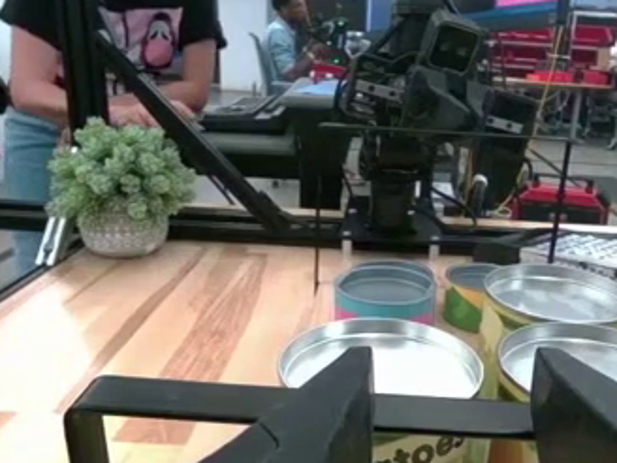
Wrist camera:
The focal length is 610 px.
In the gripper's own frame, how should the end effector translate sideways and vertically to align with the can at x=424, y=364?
left: 0.2 centimeters / down: 4.5 centimeters
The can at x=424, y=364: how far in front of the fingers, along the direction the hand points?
roughly 8.4 centimeters
